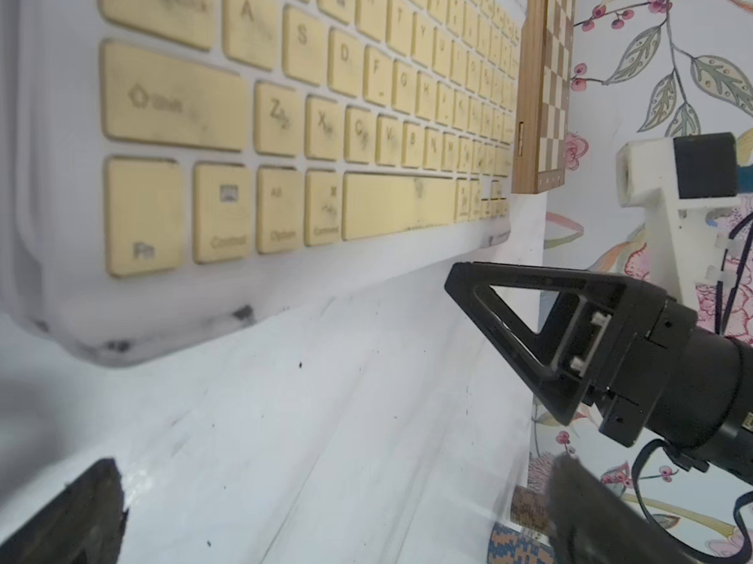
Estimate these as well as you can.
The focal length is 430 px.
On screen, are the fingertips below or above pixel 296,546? above
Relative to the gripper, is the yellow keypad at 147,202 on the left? yes
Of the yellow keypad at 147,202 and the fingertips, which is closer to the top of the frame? the yellow keypad at 147,202
